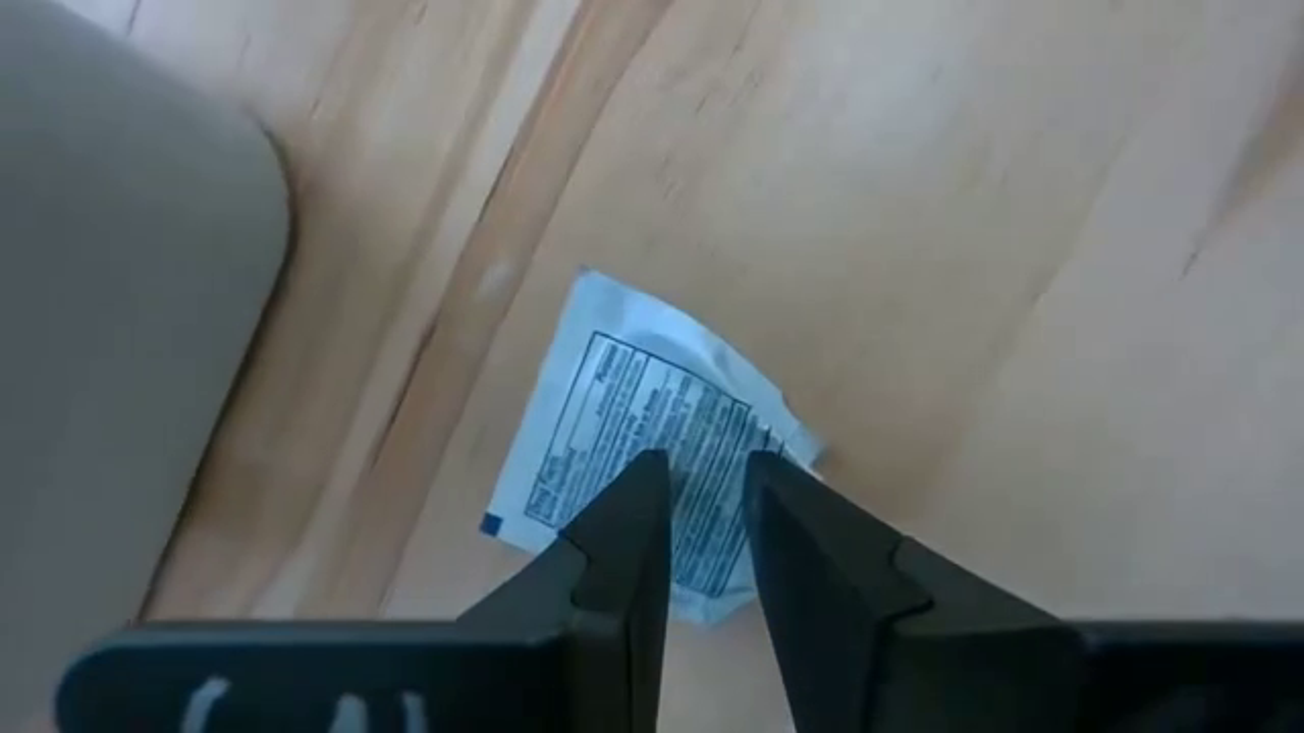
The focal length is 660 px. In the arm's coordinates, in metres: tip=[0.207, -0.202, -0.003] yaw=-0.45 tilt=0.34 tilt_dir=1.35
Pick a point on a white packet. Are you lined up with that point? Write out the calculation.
White packet: at (644, 385)
Where the gripper would land: (717, 485)
Error right in the image: about -0.012 m
Error up in the image: about 0.016 m
Image right, in the arm's axes = (cos(yaw), sin(yaw)) = (cos(-0.45), sin(-0.45)) = (0.900, -0.435)
Image up, in the arm's axes = (-sin(yaw), cos(yaw)) = (0.435, 0.900)
Move = error right * image right + error up * image up = -0.012 * (0.900, -0.435) + 0.016 * (0.435, 0.900) = (-0.004, 0.020) m
Target = tip + move = (0.207, -0.202) + (-0.004, 0.020) = (0.203, -0.182) m
Distance to move = sqrt((-0.004)^2 + 0.020^2) = 0.02040 m
Lined up (within 0.02 m)? 0.02040 >= 0.02, so no
